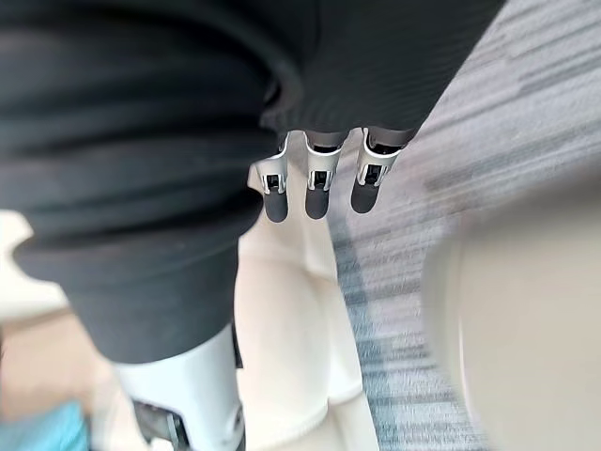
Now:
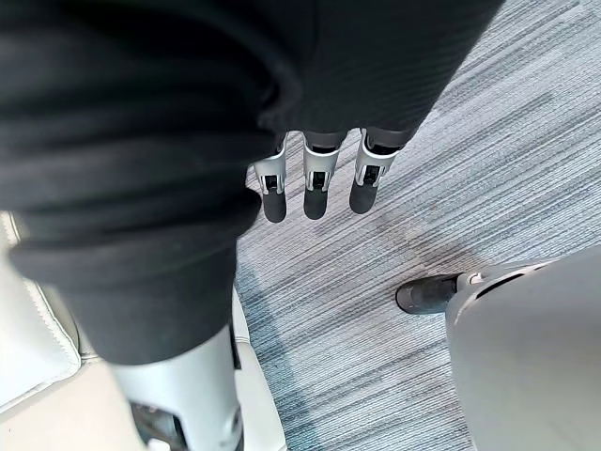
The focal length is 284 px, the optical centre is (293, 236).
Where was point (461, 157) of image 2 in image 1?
out of view
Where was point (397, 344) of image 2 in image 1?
hidden
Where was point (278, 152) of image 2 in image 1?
on the gripper
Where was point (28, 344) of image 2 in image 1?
hidden
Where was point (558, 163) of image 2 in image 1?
out of view
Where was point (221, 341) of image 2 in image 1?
on the gripper
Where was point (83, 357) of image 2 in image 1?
hidden
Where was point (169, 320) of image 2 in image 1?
on the gripper
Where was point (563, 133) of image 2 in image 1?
out of view
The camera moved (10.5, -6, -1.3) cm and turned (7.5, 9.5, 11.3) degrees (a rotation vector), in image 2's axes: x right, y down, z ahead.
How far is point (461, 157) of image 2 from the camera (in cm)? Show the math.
In image 1: out of view, so can't triangulate
Depth by eye ≈ 54.4 cm
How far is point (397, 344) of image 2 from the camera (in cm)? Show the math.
In image 1: hidden, so can't triangulate
Depth by eye ≈ 52.9 cm
